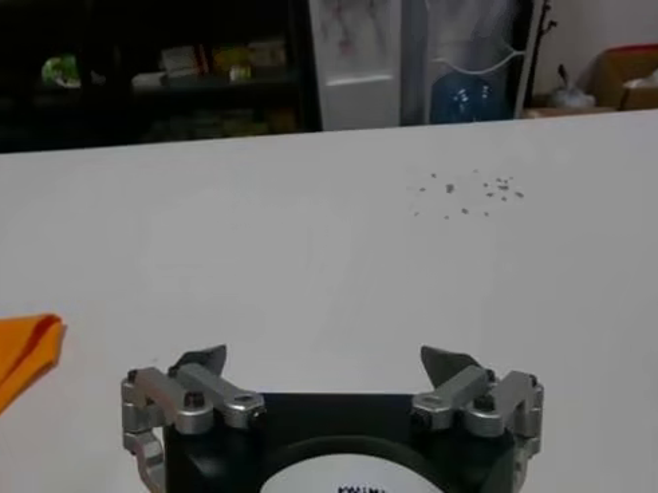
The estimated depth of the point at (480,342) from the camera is 338 mm.
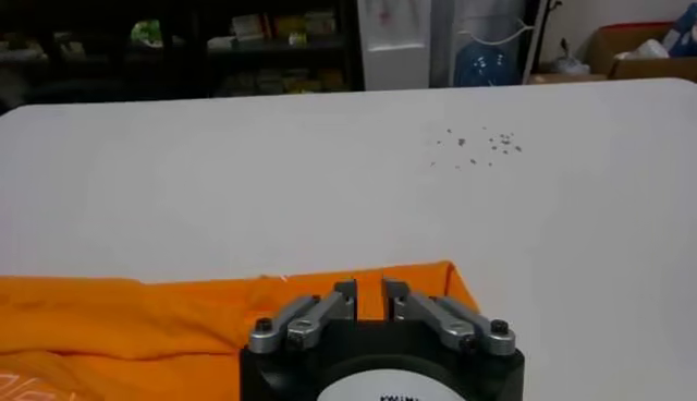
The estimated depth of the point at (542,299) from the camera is 303 mm.
